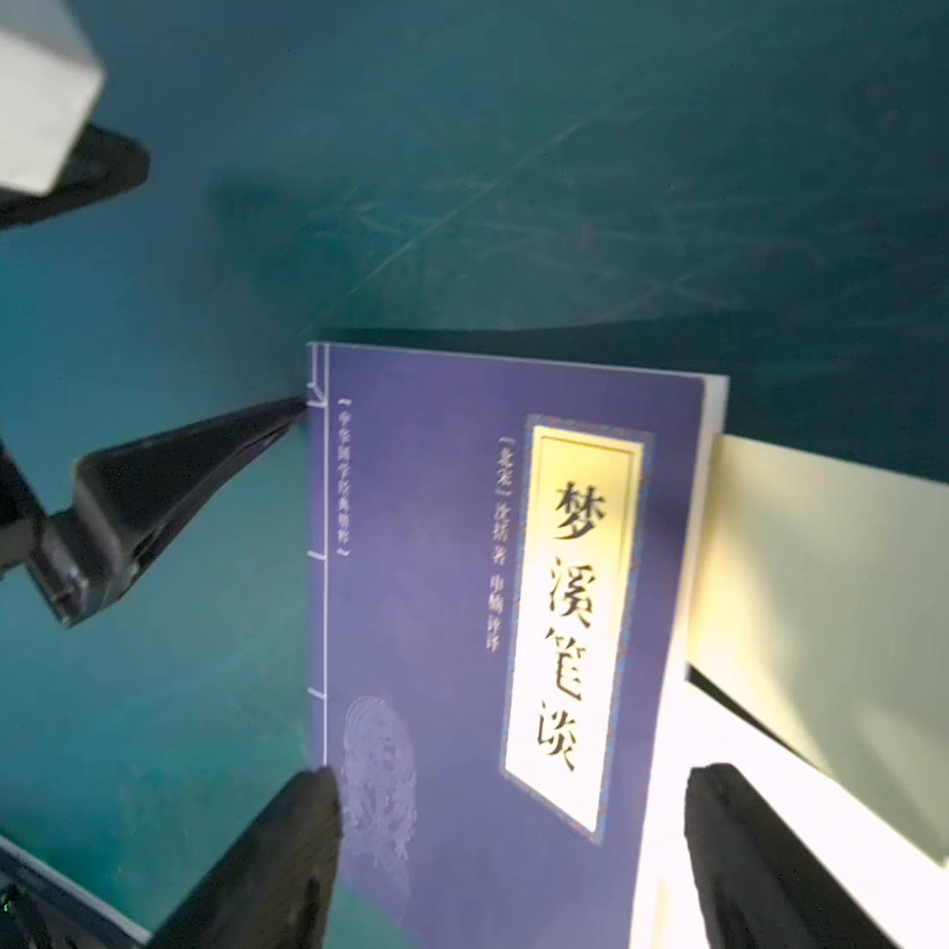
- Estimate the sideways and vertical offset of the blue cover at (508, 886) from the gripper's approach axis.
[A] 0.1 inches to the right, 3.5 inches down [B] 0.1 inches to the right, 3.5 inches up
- [A] 0.1 inches to the right, 3.5 inches down
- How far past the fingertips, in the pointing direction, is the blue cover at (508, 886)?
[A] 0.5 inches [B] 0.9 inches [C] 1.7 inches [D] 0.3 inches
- [C] 1.7 inches
